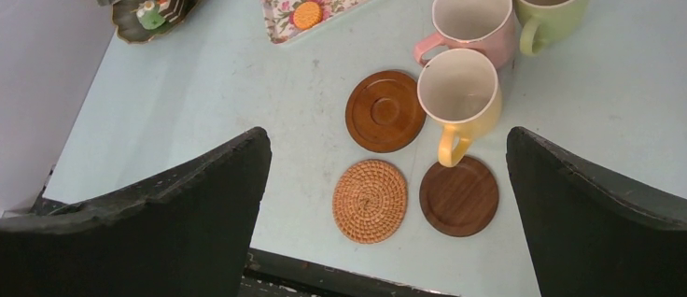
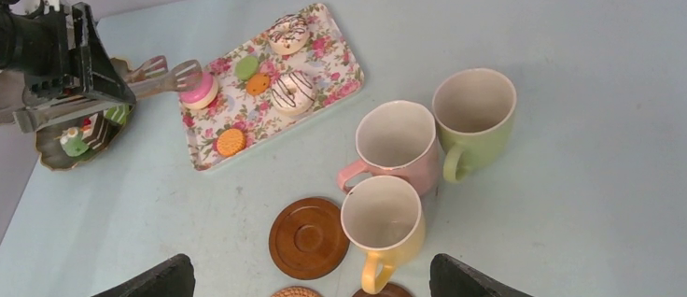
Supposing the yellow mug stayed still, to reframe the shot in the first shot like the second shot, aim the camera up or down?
up

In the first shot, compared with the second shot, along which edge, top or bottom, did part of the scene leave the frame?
top

